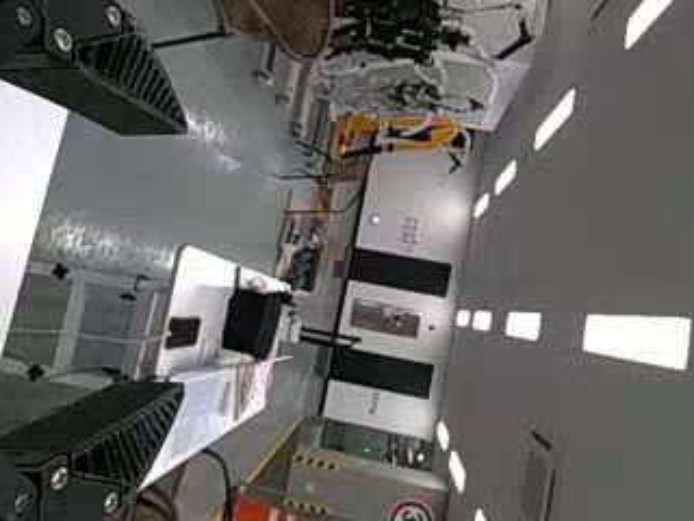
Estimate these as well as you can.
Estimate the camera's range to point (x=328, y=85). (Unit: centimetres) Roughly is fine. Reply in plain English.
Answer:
Point (x=328, y=85) appears at a camera distance of 474 centimetres.
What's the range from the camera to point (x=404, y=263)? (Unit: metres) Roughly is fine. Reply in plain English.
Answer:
Point (x=404, y=263) appears at a camera distance of 8.46 metres.
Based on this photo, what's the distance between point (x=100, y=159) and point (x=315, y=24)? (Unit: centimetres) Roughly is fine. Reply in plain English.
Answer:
Taking depth into account, point (x=100, y=159) and point (x=315, y=24) are 103 centimetres apart.
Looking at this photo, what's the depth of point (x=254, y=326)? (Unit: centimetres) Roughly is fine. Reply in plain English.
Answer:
The camera sees point (x=254, y=326) at a depth of 150 centimetres.
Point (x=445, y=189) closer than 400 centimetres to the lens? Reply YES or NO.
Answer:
NO.
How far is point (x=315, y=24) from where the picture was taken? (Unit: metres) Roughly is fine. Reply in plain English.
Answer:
In camera coordinates, point (x=315, y=24) has a depth of 1.96 metres.
